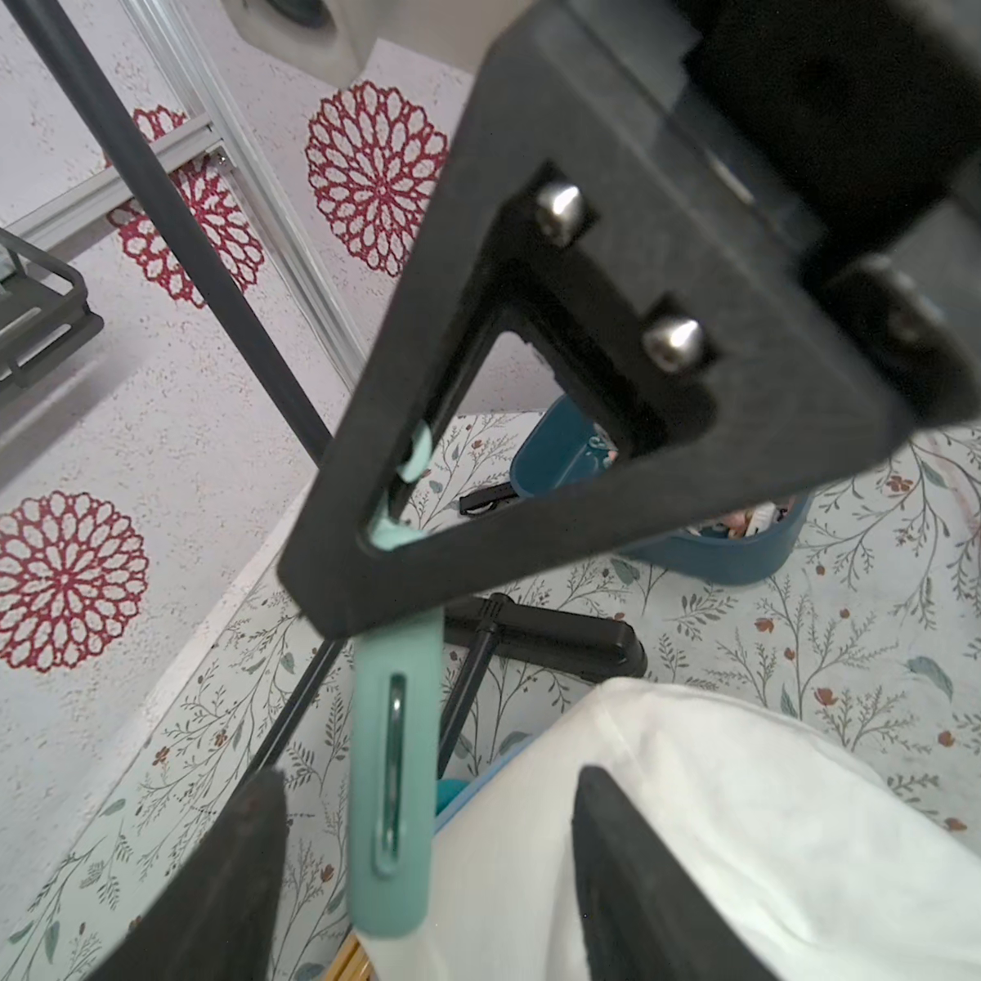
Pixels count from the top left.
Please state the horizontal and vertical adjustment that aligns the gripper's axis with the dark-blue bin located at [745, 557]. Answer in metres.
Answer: The alignment correction needed for the dark-blue bin located at [745, 557] in the gripper frame is 0.217 m to the right and 0.132 m down.
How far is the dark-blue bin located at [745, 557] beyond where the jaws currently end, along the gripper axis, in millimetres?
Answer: Around 267 mm to go.
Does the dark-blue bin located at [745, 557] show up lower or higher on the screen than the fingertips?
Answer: In the camera image, the dark-blue bin located at [745, 557] appears higher than the fingertips.
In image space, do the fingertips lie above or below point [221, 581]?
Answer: The fingertips appear below point [221, 581] in the photo.
